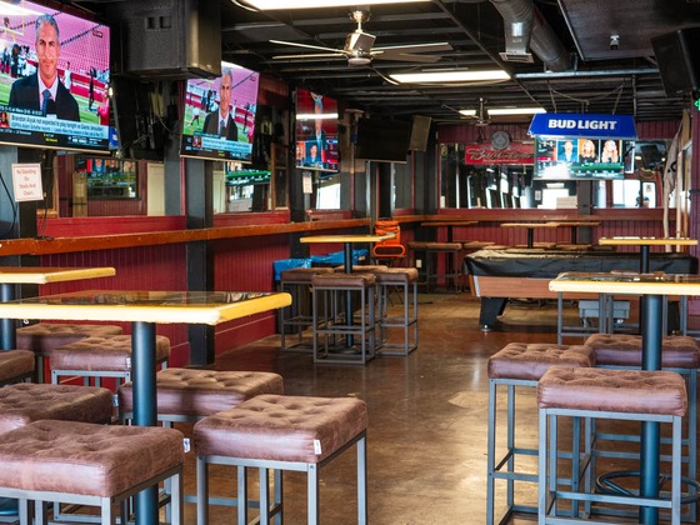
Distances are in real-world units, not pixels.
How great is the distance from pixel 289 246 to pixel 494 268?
233 centimetres

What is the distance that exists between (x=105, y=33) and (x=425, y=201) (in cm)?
1074

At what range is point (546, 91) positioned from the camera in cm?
1240

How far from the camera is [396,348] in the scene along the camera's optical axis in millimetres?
9335

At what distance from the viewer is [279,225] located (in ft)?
32.3

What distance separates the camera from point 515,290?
10.4 m

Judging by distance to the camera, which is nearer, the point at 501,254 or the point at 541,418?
the point at 541,418

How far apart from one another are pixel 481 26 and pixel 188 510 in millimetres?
5040

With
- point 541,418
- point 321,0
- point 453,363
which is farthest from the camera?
point 453,363

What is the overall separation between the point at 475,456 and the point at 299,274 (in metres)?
4.00

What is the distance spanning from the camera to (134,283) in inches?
296

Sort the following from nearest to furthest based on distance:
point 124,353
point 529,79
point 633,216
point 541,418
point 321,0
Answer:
1. point 541,418
2. point 124,353
3. point 321,0
4. point 529,79
5. point 633,216

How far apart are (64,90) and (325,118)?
5637mm

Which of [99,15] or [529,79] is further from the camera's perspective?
[529,79]

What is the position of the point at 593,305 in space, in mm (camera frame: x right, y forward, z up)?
(2467, 9557, -438)

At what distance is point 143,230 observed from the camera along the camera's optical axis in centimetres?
767

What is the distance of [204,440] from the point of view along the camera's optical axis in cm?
296

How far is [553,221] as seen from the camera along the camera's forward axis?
15679 mm

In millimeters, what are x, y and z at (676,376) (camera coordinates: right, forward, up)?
(1237, 3570, -433)

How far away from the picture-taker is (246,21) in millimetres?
7591

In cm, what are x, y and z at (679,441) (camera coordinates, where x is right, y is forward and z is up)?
(113, 323, -61)

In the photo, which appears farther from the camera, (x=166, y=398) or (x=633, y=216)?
(x=633, y=216)

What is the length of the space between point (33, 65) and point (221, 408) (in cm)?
308
